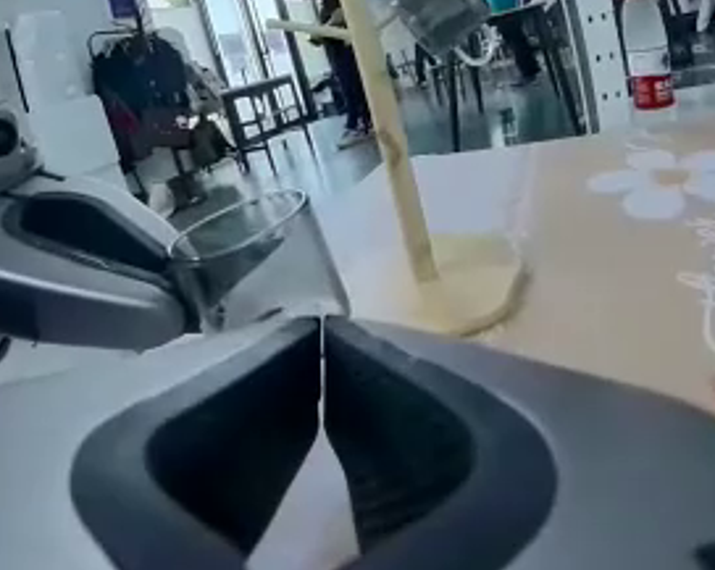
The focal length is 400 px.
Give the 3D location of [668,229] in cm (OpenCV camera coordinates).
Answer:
(25.9, -2.5, 29.4)

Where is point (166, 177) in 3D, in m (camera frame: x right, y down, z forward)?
(-1.506, -0.770, 2.852)

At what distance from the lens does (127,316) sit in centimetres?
13.3

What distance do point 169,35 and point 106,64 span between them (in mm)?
658

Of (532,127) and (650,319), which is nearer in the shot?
(650,319)

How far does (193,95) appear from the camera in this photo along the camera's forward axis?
2.863 metres

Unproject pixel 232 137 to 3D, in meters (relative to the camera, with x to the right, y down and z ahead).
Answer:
(-1.244, -1.396, 3.610)

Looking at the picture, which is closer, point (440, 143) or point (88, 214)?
point (88, 214)

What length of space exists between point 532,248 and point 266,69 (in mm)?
4555

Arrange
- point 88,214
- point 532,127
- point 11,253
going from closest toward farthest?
point 11,253 → point 88,214 → point 532,127

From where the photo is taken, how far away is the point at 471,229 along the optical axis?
407 millimetres

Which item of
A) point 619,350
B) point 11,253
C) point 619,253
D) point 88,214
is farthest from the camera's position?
point 619,253

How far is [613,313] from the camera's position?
0.826 ft

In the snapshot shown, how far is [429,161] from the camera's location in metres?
0.661

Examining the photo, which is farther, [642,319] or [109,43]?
[109,43]

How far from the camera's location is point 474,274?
322 mm

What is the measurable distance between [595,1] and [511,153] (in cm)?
26.4

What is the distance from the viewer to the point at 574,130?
1.802 metres

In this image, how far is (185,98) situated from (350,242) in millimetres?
2835

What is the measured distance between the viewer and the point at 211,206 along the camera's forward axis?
108.67 inches

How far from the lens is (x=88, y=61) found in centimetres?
229.2

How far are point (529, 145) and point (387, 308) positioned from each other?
1.386 feet

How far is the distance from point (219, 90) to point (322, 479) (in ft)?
12.276
